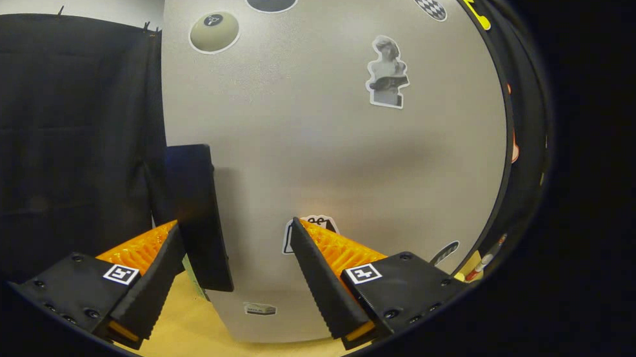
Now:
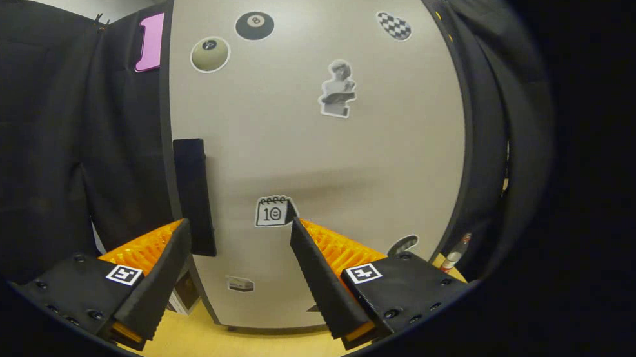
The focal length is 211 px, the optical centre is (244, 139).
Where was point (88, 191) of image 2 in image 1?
[148, 190]
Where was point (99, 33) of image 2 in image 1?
[150, 40]
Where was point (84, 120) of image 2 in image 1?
[144, 122]
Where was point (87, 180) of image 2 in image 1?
[148, 180]
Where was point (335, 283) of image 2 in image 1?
on the gripper
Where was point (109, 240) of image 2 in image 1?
hidden
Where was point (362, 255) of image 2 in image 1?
on the gripper
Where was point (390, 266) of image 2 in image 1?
on the gripper
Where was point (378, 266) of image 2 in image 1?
on the gripper
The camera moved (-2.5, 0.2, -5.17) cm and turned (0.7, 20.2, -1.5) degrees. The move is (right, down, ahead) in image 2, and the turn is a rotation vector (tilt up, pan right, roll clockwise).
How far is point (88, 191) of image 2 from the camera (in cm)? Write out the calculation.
Match in image 1: (148, 190)
Lens distortion: too large to triangulate
Depth by eye ≈ 63.9 cm
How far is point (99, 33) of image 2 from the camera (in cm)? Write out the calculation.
Match in image 1: (150, 40)
Lens distortion: too large to triangulate
Depth by eye ≈ 70.1 cm
